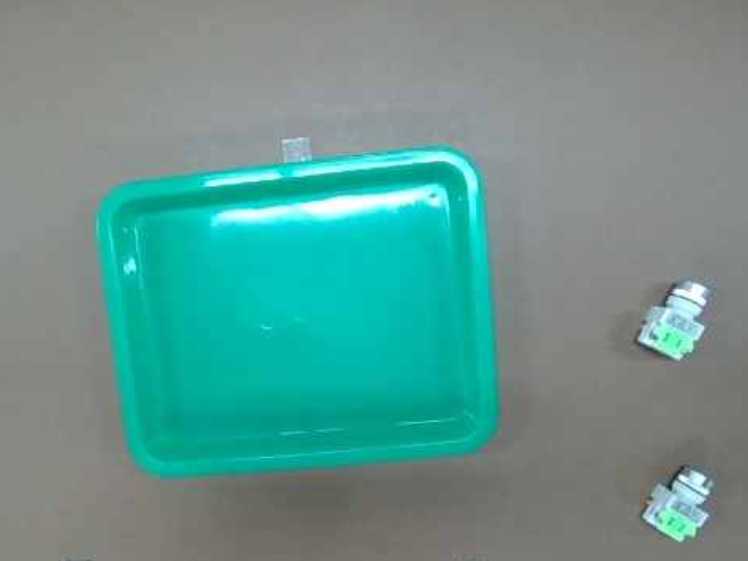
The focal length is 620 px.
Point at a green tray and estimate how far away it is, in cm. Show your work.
Position in the image: (299, 307)
Edge pixels: (111, 331), (489, 297)
Apparent span = sqrt((489 - 111)^2 + (331 - 297)^2) = 380 px
Physical span: about 33.0 cm
Distance from the camera = focal length * physical span / apparent span = 620 * 33.0 / 380 = 53.8 cm
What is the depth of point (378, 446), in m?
0.55
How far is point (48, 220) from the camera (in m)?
0.56
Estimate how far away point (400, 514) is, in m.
0.58
